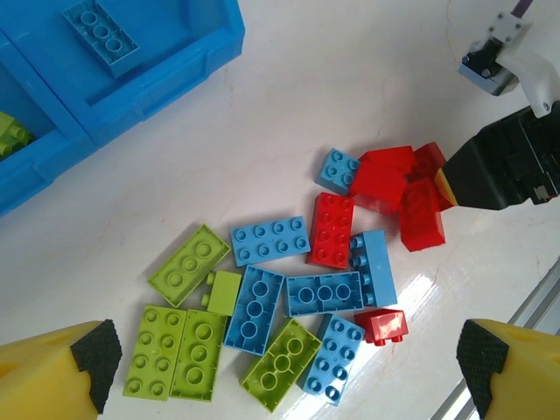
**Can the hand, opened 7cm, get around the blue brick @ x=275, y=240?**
Yes

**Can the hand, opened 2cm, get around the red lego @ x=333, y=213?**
No

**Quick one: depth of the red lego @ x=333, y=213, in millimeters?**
Roughly 303mm

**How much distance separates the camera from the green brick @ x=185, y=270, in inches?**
Roughly 10.8in

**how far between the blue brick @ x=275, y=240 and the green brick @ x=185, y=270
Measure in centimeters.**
Roughly 7.6cm

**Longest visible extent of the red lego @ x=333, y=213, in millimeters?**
Roughly 63mm

